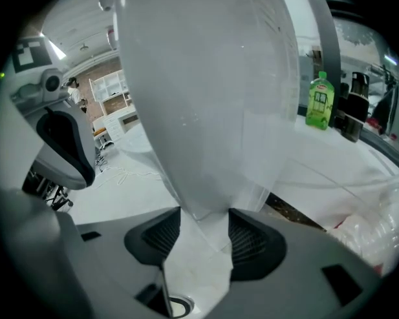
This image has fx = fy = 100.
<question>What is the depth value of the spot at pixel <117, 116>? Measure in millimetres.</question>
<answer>About 1906 millimetres</answer>
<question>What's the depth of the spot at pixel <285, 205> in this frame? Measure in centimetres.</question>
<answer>About 33.0 centimetres</answer>
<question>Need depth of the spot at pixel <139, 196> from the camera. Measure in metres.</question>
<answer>About 0.617 metres</answer>
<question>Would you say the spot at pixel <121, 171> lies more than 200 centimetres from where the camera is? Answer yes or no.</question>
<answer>No</answer>
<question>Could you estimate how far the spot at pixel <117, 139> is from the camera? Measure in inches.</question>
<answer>About 81.3 inches</answer>
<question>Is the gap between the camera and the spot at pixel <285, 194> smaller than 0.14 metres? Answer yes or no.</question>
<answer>No</answer>
